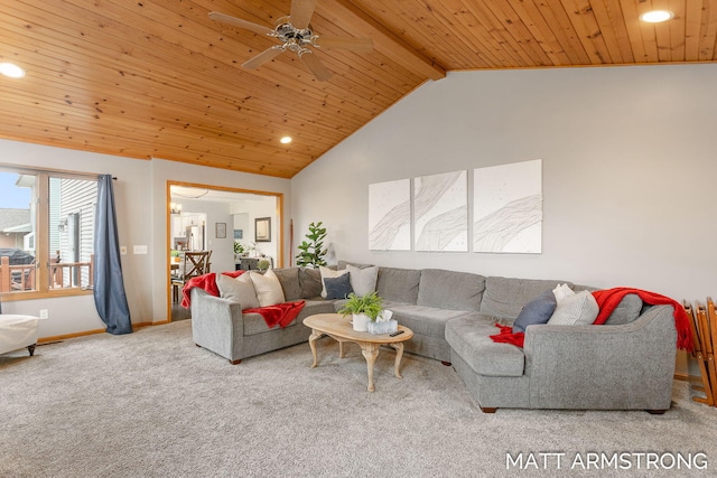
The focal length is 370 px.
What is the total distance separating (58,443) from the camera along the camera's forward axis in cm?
225

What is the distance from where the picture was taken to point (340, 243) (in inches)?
241

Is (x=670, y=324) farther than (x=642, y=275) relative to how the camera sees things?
No

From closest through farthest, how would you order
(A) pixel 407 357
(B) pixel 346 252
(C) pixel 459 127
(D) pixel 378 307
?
(D) pixel 378 307 → (A) pixel 407 357 → (C) pixel 459 127 → (B) pixel 346 252

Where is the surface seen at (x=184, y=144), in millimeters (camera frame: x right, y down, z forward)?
(-2439, -1317, 5152)

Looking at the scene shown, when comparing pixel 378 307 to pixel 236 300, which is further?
pixel 236 300

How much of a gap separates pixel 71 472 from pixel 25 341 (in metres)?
2.67

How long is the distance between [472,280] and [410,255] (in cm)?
113

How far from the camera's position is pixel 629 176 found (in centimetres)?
346

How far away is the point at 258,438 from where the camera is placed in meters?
2.31

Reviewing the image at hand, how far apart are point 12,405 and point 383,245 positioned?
4145mm

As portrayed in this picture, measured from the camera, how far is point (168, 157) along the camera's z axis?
5371 millimetres

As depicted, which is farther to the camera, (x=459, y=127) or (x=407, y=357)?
(x=459, y=127)

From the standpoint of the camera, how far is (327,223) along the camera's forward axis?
631cm

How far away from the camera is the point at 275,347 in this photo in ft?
13.2

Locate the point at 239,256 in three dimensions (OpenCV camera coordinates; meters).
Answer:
(-3.28, 0.49, 10.11)

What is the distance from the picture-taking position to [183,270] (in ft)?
25.8

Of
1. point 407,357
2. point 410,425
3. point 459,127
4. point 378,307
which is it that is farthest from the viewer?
point 459,127

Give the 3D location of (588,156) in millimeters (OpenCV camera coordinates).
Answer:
(2293, -826, 3666)

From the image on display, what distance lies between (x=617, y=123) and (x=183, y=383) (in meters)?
4.65

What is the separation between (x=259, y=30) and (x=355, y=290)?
3.27 metres

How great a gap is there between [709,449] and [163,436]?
10.9 feet

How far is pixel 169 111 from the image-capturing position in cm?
436
